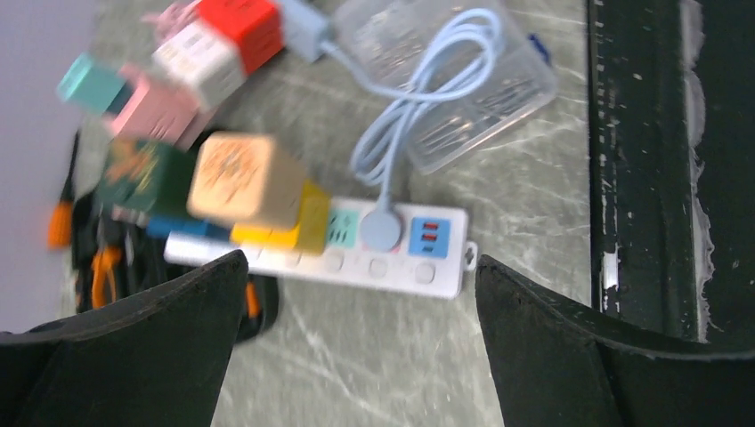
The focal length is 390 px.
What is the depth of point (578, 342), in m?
0.072
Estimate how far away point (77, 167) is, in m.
0.588
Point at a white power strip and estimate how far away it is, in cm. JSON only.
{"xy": [420, 270], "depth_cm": 33.1}
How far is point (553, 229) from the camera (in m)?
0.335
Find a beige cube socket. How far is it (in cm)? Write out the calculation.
Position in the image: (250, 177)
Endpoints: (195, 169), (301, 191)
Apparent size = √((301 − 195)² + (191 − 169)²) = 108 px
Actual size ≈ 7.6 cm
Distance = focal length × actual size / apparent size = 390 × 7.6 / 108 = 27.4 cm
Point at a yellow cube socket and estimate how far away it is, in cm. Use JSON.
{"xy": [303, 239], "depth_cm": 31.8}
